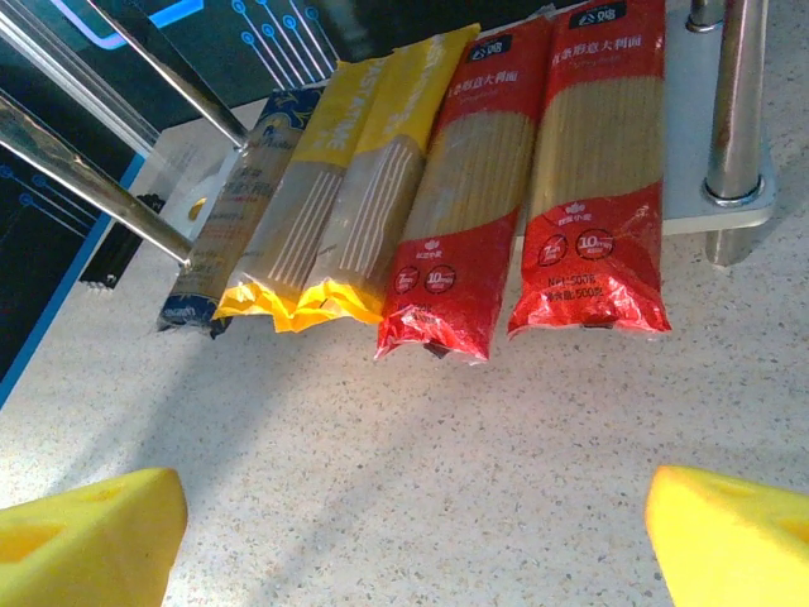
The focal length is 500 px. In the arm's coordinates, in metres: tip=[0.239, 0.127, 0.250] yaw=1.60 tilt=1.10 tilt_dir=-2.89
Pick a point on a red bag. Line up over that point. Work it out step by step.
Red bag: pixel (590, 252)
Going straight down, the gripper lands at: (593, 589)
Offset right in the image ≈ 0.044 m
Offset up in the image ≈ 0.147 m
Image right, in the arm's axes = (cos(yaw), sin(yaw)) = (cos(1.60), sin(1.60)) = (-0.029, 1.000)
Image up, in the arm's axes = (-sin(yaw), cos(yaw)) = (-1.000, -0.029)
Move = offset right × image right + offset up × image up = 0.044 × (-0.029, 1.000) + 0.147 × (-1.000, -0.029) = (-0.148, 0.040) m
Goal = tip + move = (0.239, 0.127) + (-0.148, 0.040) = (0.091, 0.167) m
Distance to move = √((-0.148)² + 0.040²) = 0.153 m
Lined up before moving (within 0.02 m)? 0.153 ≥ 0.02, so no
